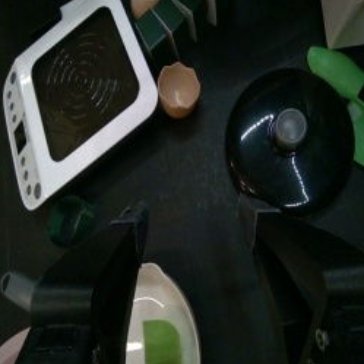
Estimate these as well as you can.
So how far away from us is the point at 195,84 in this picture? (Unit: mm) Roughly 236 mm from the viewpoint.
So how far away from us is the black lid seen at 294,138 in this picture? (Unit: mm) Roughly 194 mm from the viewpoint.
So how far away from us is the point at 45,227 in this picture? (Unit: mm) Roughly 263 mm from the viewpoint.
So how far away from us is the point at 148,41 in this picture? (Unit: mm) Roughly 239 mm from the viewpoint.
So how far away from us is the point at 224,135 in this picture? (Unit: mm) Roughly 239 mm from the viewpoint.
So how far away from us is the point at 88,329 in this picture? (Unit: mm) Roughly 70 mm from the viewpoint.
